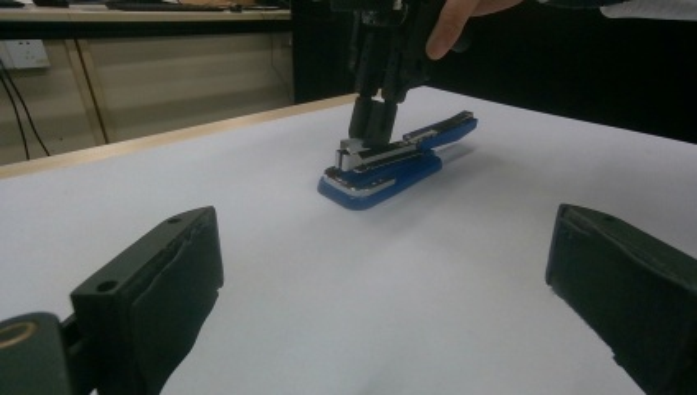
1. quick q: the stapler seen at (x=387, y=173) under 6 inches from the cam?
no
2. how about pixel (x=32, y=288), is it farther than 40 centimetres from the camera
no
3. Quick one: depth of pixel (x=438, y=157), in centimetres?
~37.2 centimetres
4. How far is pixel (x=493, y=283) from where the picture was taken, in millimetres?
~227 millimetres
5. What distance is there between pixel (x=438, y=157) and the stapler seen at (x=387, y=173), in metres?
~0.080 metres
